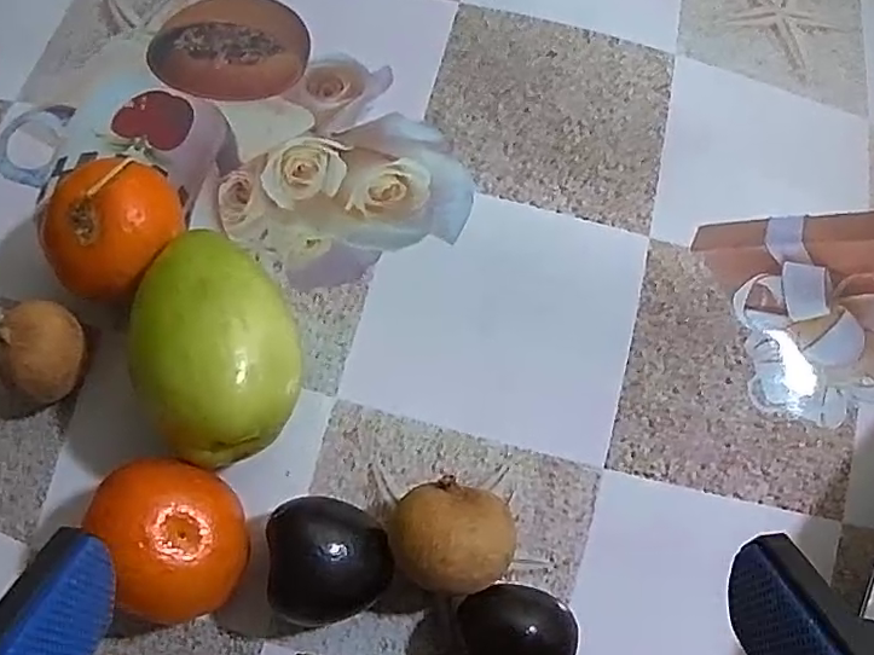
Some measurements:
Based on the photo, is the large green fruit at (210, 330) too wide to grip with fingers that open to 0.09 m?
No
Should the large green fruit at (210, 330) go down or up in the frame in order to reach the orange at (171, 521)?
Down
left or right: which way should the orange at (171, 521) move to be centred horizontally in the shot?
Right
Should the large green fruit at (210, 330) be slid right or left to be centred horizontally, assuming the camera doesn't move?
Right
